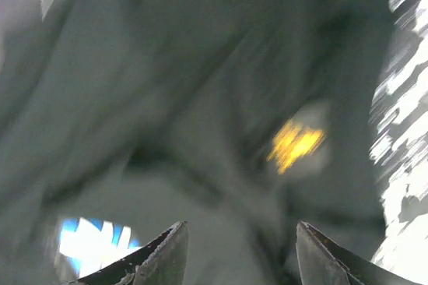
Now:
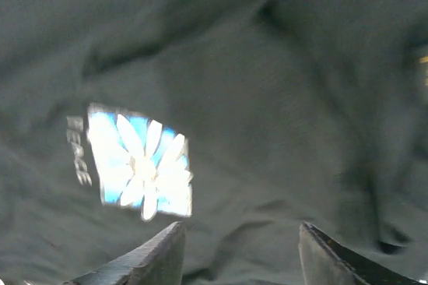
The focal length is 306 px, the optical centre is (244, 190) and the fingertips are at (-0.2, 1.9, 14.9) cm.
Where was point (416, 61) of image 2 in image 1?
[264, 161]
